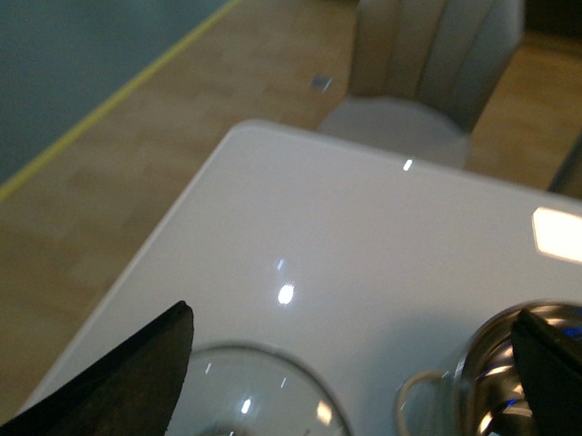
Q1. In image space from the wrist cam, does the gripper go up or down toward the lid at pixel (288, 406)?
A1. Down

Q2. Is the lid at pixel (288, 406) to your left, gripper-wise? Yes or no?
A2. Yes

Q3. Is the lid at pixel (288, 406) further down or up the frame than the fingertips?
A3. Down

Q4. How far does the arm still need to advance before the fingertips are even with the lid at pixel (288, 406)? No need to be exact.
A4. 0.17m

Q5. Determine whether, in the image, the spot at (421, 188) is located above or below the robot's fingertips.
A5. Above

